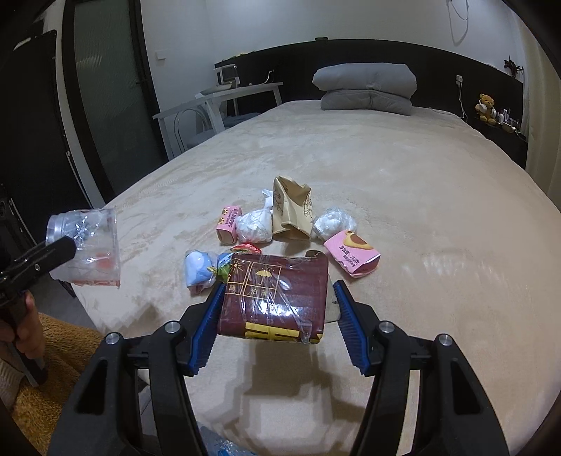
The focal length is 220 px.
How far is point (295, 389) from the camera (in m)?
0.152
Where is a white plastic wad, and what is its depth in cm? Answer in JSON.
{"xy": [254, 227], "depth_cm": 28.6}
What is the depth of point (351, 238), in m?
0.243
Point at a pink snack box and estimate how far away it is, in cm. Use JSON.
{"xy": [352, 256], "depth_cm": 22.4}
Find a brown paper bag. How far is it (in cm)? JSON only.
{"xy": [292, 214], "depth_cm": 26.2}
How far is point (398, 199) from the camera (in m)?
0.324
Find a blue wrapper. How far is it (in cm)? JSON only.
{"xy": [197, 271], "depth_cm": 23.6}
